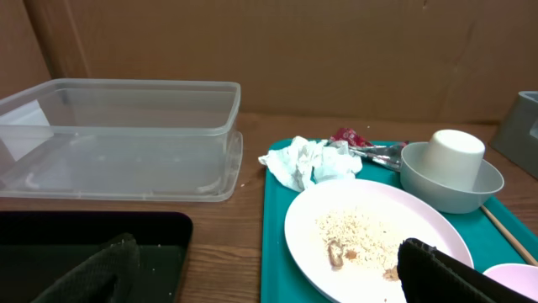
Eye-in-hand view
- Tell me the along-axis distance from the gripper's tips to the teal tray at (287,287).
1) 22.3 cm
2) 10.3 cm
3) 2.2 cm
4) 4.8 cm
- 2) 10.3 cm
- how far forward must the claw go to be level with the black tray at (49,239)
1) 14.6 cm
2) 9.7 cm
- 1) 14.6 cm
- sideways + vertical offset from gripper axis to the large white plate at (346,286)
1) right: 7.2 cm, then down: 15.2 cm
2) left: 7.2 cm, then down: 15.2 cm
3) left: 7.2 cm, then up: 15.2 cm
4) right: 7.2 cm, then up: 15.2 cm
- 1) right: 7.2 cm, then down: 15.2 cm
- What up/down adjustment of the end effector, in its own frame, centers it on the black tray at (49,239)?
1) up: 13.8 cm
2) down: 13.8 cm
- 2) down: 13.8 cm
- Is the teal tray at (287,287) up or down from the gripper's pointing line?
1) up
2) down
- 2) down
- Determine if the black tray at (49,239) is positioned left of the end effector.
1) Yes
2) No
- 1) Yes
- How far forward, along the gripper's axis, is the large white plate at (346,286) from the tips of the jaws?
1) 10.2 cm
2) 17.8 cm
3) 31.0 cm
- 1) 10.2 cm
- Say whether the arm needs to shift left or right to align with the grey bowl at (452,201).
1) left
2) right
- 2) right
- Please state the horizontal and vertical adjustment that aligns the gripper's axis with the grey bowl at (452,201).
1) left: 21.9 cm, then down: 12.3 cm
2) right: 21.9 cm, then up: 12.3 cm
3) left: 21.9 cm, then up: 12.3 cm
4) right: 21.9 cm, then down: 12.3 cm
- 4) right: 21.9 cm, then down: 12.3 cm
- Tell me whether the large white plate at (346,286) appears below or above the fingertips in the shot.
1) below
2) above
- 1) below
